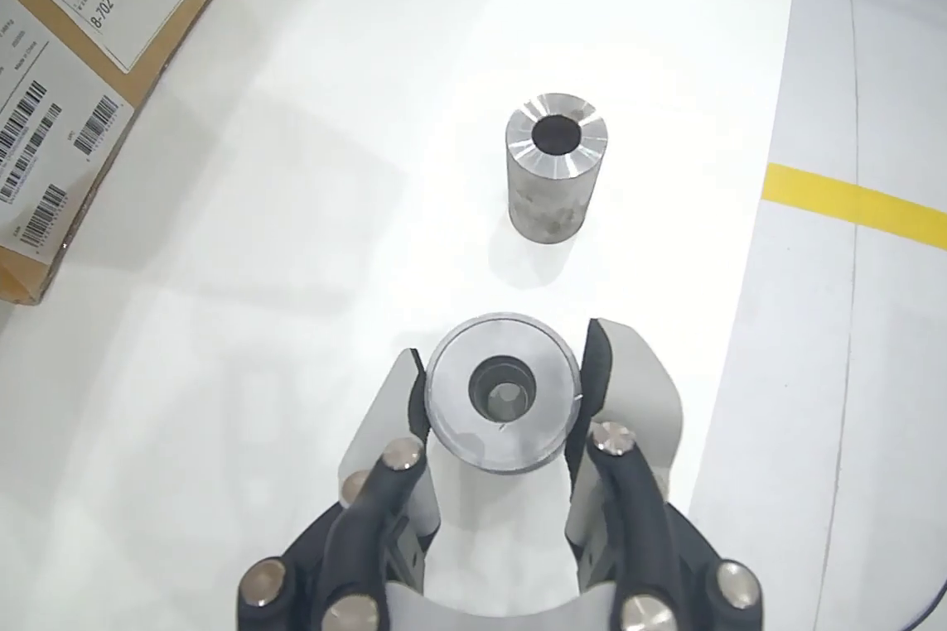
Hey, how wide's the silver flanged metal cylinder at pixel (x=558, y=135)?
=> Approx. 1.4 inches
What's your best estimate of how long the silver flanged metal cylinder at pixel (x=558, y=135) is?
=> Approx. 2.5 inches
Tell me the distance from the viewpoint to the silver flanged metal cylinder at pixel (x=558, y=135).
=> Approx. 6.2 inches
